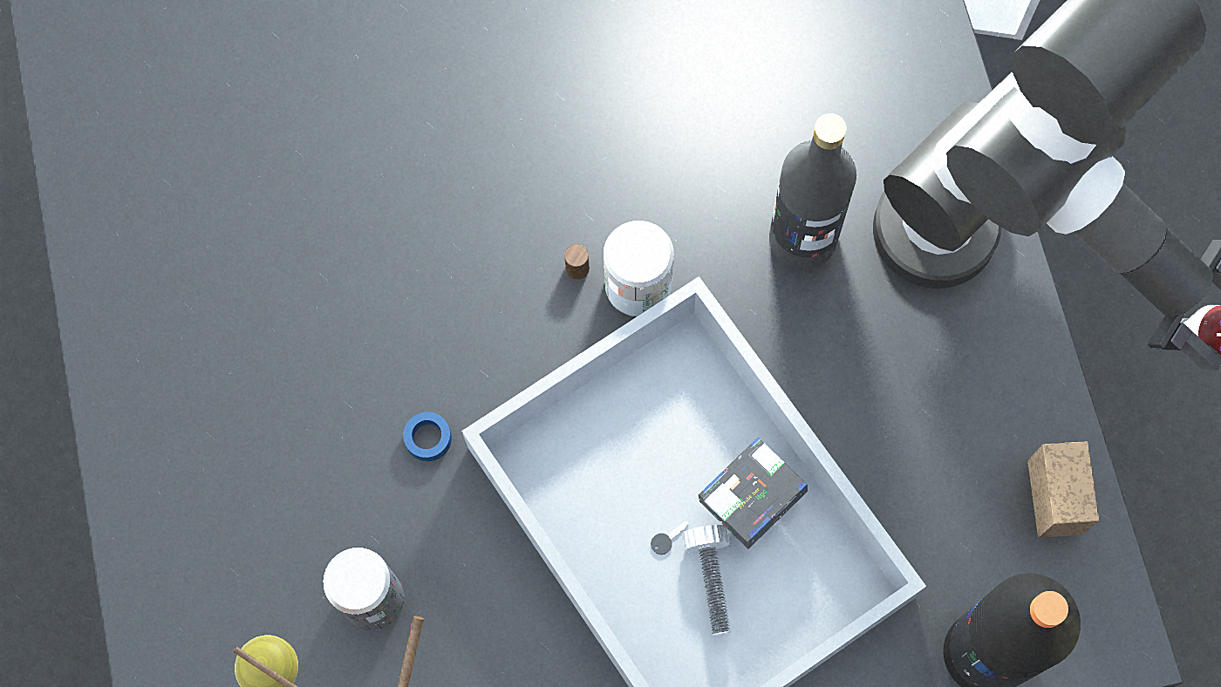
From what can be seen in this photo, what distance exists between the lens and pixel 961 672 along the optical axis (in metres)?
1.820

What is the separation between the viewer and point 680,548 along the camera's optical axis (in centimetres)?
191.1

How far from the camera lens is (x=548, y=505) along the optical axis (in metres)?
1.927

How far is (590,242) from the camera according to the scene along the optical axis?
201.5 centimetres

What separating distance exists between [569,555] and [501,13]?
0.641 metres

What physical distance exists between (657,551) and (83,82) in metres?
0.854

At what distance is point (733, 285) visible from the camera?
199.8cm

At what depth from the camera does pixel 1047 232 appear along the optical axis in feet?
9.751

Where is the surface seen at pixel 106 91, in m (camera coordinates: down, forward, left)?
(-0.289, 2.078, 0.578)

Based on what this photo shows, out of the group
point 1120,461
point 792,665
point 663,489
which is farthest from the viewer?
point 1120,461

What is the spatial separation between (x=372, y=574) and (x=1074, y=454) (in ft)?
2.372

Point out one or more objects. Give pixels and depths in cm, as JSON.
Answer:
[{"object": "bottle", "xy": [1012, 633], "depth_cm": 162.3}]

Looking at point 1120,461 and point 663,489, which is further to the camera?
point 1120,461

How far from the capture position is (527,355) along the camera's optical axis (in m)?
1.979

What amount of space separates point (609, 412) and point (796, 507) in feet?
0.738

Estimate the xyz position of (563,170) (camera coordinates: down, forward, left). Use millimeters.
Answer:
(-195, 2041, 53)

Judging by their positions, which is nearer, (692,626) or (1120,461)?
(692,626)

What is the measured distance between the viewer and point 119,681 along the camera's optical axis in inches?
74.12
